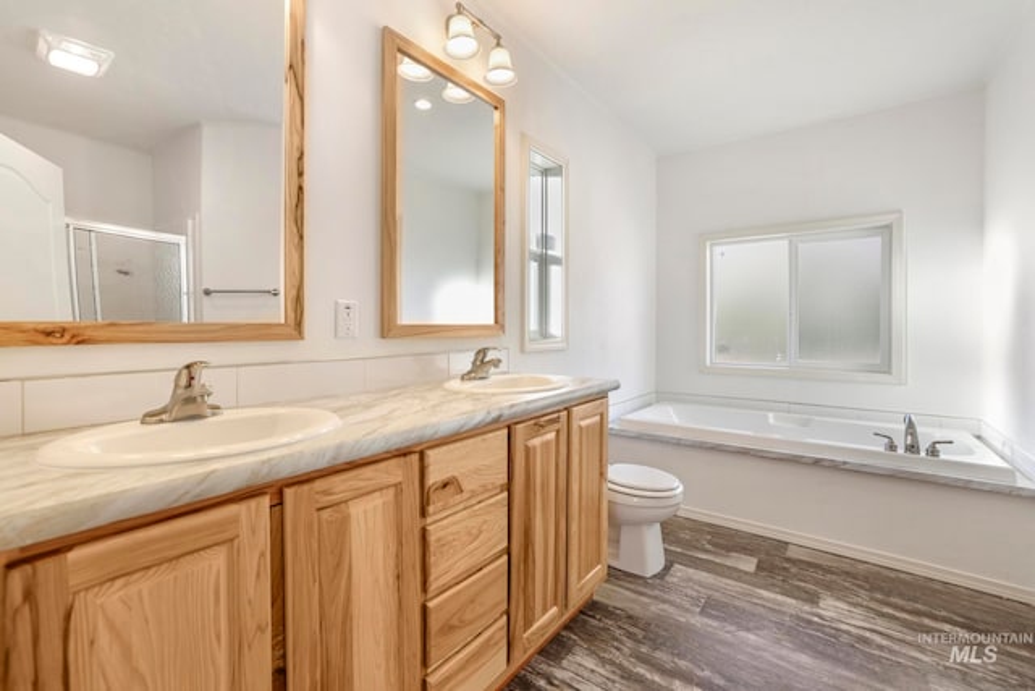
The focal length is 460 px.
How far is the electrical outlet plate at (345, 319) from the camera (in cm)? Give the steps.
Opposite edges: (346, 299), (346, 338)
Actual size ~ 12.7 cm
Apparent size = 338 - 299 = 39 px
Depth = focal length * actual size / apparent size = 460 * 12.7 / 39 = 149.8 cm
